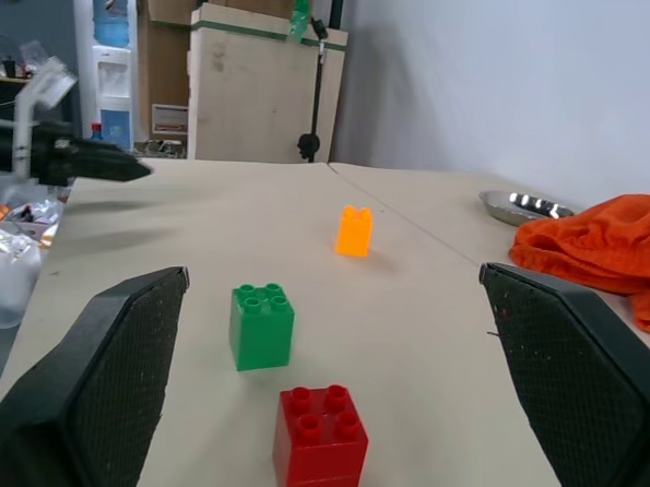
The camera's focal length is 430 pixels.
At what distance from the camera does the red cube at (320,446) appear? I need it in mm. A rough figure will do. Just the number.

165

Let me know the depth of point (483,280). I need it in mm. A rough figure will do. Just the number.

105

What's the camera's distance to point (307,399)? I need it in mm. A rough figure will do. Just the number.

178

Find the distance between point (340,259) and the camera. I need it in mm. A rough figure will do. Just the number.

420

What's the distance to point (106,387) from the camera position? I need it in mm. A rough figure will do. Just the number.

63

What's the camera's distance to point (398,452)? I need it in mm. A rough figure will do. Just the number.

211

